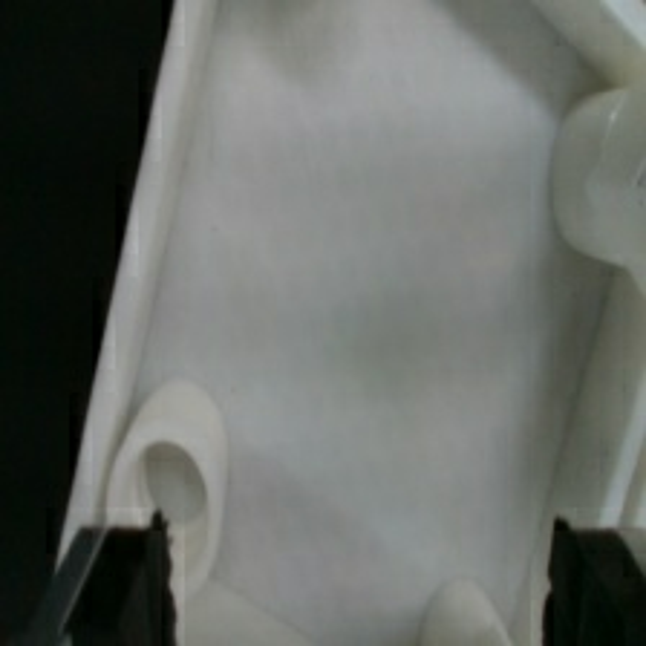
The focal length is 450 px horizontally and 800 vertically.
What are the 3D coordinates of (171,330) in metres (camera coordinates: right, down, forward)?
(-0.054, 0.002, 0.158)

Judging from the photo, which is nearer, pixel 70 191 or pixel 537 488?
pixel 70 191

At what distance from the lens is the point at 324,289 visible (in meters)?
0.163

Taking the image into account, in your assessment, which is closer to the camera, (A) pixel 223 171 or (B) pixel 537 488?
(A) pixel 223 171

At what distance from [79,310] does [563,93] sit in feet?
0.576

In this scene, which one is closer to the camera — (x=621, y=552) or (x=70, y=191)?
(x=621, y=552)

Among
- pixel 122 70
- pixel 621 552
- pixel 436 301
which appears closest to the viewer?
pixel 621 552

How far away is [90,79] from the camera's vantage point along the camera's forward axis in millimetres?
148

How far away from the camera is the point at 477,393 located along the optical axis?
17.5 cm

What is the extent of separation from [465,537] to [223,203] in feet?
0.385

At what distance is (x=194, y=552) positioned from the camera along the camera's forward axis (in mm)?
145

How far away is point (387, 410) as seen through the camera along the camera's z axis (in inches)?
6.73

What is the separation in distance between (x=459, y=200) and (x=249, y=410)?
0.088 m

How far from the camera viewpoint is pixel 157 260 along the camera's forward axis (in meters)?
0.146

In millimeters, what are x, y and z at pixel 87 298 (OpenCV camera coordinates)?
(-81, -4, 154)

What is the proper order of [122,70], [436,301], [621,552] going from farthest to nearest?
[436,301] → [122,70] → [621,552]

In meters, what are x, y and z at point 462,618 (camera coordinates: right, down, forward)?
(0.050, 0.063, 0.170)

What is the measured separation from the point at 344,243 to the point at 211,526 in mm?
70

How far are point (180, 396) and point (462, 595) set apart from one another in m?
0.113

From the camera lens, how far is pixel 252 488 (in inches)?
6.58

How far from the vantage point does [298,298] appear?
0.162m

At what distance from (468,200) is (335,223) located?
0.049 m

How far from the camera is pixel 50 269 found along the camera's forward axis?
152mm
